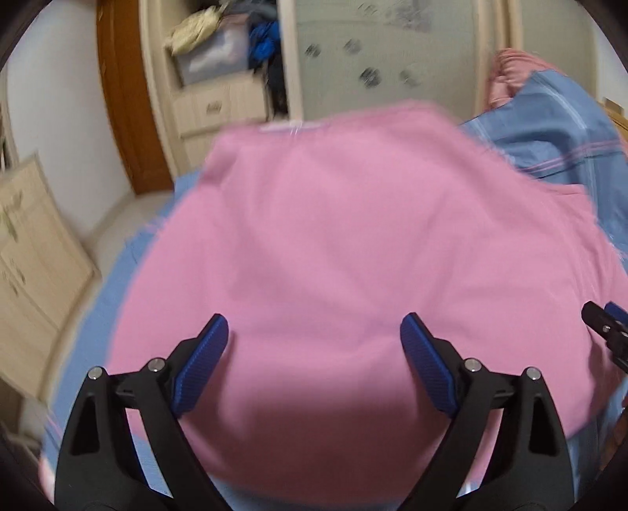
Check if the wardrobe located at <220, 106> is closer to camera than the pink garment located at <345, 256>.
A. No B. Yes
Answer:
A
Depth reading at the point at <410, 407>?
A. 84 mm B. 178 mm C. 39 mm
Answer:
A
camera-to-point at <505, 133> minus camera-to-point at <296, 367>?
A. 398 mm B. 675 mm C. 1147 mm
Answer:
A
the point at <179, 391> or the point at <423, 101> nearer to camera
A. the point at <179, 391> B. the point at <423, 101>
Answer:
A
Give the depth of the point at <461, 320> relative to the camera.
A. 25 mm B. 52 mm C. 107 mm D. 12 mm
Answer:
C
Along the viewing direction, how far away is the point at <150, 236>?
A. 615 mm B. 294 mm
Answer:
B
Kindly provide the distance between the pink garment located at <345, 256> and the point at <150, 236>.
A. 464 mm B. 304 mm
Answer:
B
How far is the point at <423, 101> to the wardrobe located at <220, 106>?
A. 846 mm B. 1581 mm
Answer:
A
